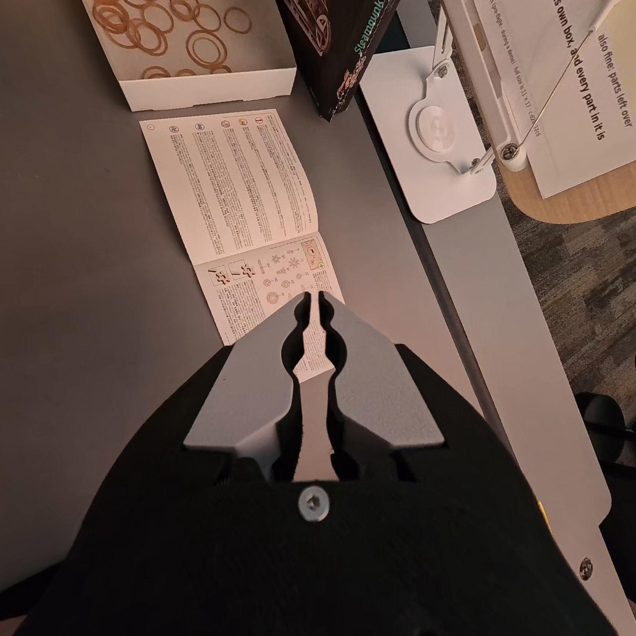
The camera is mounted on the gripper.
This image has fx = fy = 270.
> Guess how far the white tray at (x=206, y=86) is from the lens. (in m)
It's roughly 0.257 m from the lens.
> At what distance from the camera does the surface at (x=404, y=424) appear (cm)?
Maybe 6.9 cm.
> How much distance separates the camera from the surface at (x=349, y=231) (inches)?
12.7 in or so.
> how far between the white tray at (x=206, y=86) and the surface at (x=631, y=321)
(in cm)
Somewhere around 256.7 cm.
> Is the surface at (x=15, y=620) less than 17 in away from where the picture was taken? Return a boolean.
True
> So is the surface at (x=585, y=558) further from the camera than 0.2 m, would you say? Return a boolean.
True
